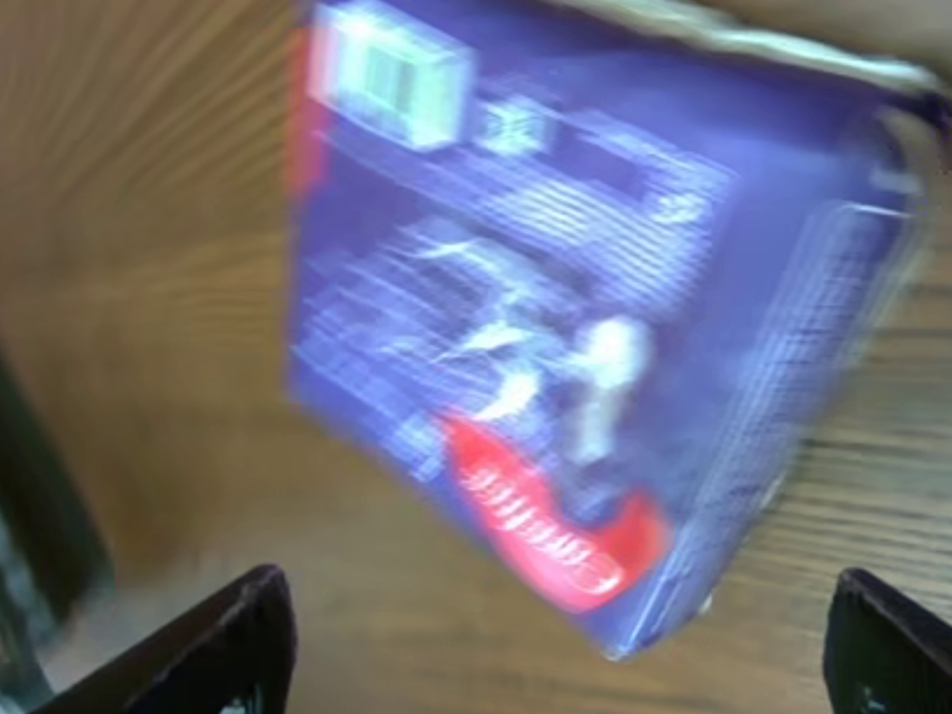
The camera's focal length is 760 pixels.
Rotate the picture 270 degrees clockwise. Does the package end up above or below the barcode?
above
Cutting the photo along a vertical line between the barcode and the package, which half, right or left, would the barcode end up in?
left
